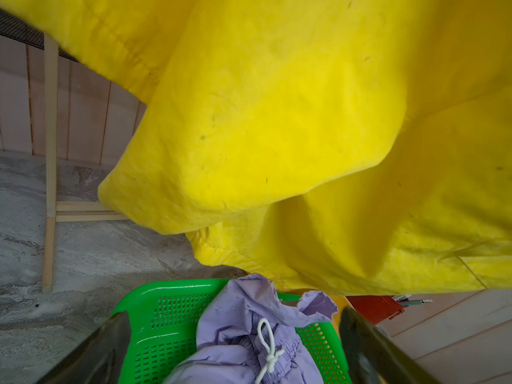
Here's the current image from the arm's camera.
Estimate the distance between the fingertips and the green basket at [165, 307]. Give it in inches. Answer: Around 10.7 inches to the green basket at [165, 307].
